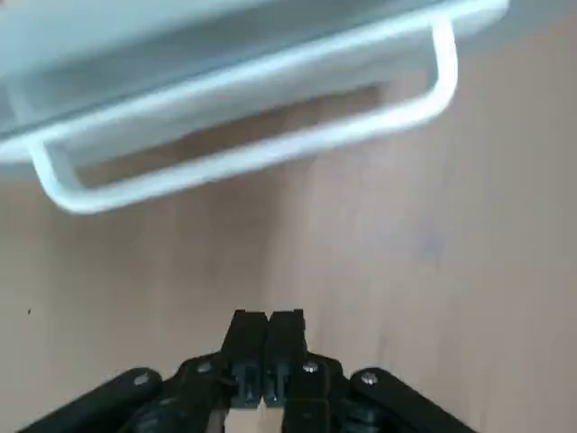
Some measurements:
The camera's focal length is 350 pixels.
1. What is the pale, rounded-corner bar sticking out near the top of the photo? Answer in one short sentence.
It looks like a handle.
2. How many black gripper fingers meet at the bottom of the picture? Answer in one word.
Two
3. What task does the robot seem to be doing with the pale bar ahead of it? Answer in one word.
Reaching
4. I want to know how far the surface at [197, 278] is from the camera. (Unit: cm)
41.4 cm
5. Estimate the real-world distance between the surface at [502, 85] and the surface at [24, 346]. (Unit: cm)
64.4 cm
